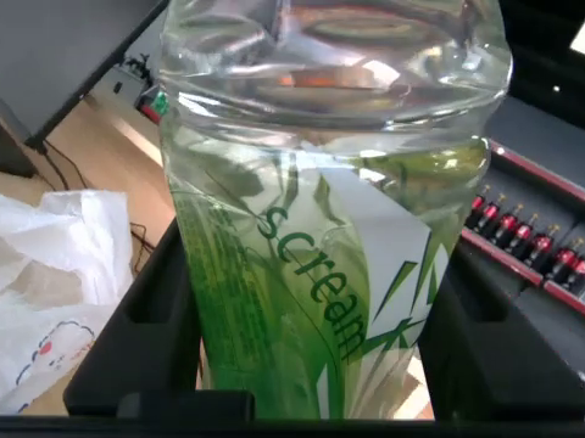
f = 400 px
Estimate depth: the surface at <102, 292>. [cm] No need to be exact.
34 centimetres.
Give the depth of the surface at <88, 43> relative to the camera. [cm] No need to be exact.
51 centimetres.
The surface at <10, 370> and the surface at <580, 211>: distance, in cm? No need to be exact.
232 centimetres.
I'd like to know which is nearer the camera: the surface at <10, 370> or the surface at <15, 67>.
The surface at <10, 370>.
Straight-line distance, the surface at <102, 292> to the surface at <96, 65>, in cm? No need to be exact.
32 centimetres.
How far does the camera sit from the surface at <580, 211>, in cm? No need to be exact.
196 centimetres.
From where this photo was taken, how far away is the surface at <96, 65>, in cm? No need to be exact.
50 centimetres.
